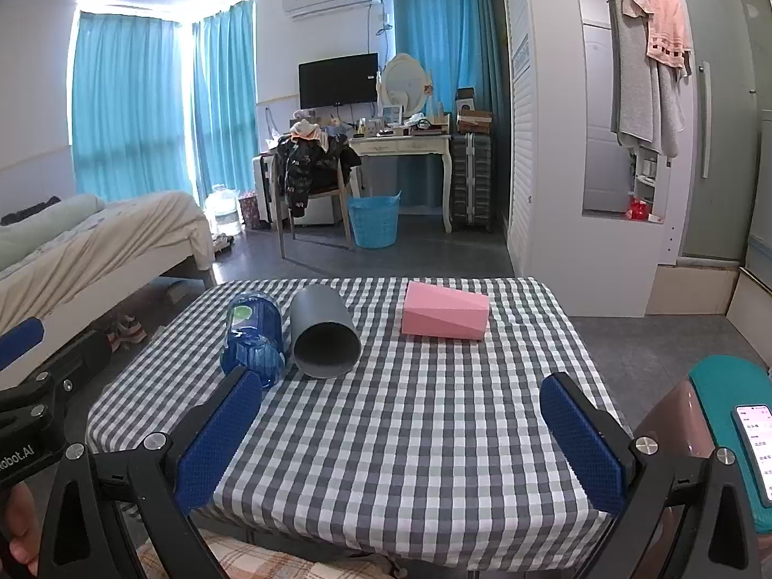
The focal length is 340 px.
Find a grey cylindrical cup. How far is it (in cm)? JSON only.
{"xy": [323, 341], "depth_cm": 37.3}
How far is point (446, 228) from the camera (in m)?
2.410
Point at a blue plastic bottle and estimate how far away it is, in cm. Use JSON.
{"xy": [253, 338], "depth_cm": 30.1}
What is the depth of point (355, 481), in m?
0.219
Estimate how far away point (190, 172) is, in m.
3.119
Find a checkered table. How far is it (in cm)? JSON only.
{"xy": [402, 442], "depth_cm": 25.6}
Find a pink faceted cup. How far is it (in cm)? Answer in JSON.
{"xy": [445, 318], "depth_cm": 36.7}
